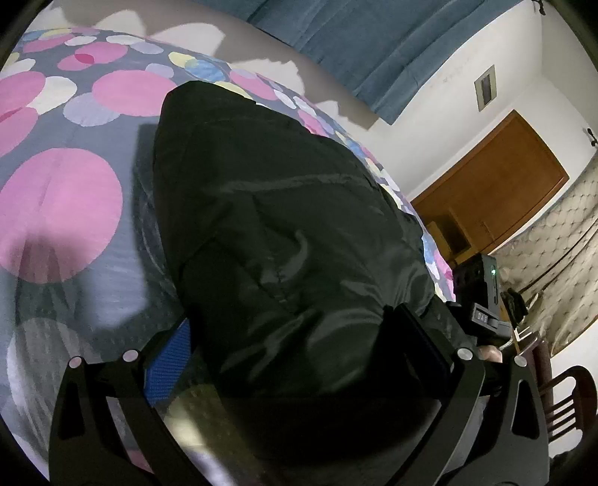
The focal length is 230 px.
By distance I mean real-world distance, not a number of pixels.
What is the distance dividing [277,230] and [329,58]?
835mm

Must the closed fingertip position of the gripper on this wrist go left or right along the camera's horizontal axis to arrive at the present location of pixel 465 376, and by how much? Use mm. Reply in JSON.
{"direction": "right", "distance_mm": 56}

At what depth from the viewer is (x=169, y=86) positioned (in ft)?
0.93

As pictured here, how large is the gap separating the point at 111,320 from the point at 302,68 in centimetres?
93.4

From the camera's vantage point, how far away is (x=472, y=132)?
4.619ft

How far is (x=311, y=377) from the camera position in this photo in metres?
0.08

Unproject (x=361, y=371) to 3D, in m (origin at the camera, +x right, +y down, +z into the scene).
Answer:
(0.026, 0.053, 0.082)

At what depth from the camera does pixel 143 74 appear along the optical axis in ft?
0.83

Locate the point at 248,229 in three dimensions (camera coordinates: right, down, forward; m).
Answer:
(-0.024, -0.006, 0.109)

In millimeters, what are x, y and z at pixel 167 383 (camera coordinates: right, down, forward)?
(-51, 54, 66)

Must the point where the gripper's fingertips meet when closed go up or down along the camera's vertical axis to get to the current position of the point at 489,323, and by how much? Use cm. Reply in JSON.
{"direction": "down", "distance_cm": 4.3}

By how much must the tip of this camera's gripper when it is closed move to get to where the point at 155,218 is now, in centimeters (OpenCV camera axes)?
(-11.8, -5.4, 3.3)

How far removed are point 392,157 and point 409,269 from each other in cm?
148.7

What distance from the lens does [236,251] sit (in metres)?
0.10

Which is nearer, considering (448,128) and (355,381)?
(355,381)

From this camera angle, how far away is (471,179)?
158.8cm

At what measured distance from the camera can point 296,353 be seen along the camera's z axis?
8.2 centimetres

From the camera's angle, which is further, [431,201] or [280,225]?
[431,201]

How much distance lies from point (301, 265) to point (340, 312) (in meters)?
0.03

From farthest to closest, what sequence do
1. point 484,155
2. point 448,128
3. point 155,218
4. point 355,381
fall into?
point 484,155
point 448,128
point 155,218
point 355,381

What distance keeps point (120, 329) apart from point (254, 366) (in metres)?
0.10

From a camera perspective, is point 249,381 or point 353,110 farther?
point 353,110

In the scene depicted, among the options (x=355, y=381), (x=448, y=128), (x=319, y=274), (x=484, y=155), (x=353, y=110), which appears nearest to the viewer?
(x=355, y=381)

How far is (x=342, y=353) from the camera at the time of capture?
0.277ft

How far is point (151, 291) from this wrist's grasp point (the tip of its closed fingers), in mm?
100

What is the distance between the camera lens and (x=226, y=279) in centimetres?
10.1

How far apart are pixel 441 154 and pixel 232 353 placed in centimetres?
204.1
